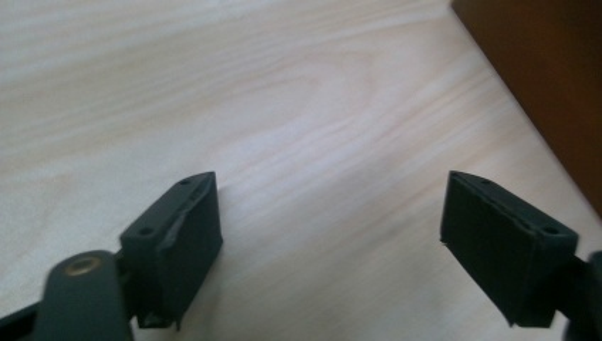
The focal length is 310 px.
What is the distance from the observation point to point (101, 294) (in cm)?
5.2

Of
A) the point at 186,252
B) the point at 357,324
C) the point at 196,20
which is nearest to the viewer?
the point at 186,252

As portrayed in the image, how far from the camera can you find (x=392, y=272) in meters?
0.112

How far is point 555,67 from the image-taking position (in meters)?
0.125

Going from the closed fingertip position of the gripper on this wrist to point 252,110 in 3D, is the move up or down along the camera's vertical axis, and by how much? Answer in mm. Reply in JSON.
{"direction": "up", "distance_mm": 31}

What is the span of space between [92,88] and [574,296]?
14.9 cm

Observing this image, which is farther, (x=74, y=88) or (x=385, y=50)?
(x=385, y=50)

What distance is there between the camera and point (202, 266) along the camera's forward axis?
0.079 m

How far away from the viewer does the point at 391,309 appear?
0.108 m

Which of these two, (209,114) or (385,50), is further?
(385,50)

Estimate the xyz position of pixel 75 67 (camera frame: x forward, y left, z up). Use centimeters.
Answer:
(11.3, 8.3, 3.8)

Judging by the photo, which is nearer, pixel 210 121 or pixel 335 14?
pixel 210 121

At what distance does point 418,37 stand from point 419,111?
0.040 meters

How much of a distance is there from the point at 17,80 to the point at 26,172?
0.035m

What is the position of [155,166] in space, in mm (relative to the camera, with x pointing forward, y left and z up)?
(108, 51, 1)

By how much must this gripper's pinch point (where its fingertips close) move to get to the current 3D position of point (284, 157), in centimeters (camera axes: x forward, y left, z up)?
(0.4, 1.6, 1.3)

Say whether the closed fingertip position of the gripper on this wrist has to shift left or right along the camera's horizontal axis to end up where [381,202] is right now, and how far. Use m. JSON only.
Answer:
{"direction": "right", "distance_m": 0.021}

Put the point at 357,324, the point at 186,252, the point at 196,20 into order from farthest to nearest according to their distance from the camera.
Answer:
the point at 196,20
the point at 357,324
the point at 186,252

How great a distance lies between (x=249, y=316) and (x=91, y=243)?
2.18 inches

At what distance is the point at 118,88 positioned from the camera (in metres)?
0.114

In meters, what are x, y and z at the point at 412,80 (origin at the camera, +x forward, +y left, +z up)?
(0.139, -0.050, 0.041)

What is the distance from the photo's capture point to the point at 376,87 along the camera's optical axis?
134mm

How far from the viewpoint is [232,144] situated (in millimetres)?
115

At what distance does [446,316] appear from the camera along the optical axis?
0.363 feet

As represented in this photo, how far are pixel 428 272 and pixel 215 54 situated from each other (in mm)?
118

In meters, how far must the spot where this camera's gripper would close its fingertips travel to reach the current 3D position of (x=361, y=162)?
0.020

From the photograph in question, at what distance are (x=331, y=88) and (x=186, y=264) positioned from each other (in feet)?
0.297
